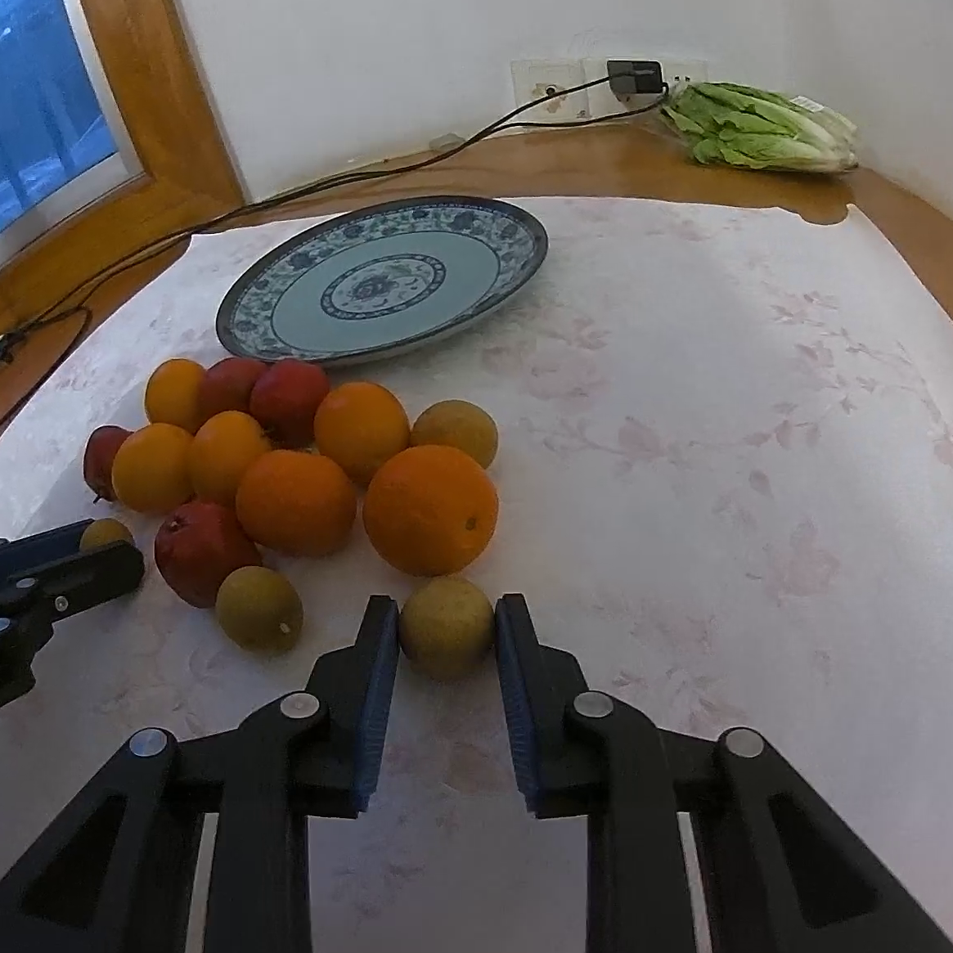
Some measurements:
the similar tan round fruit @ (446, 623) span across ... 2.3 cm
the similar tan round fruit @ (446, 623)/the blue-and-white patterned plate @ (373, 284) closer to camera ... the similar tan round fruit
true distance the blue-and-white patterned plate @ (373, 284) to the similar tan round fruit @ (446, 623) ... 20.0 cm
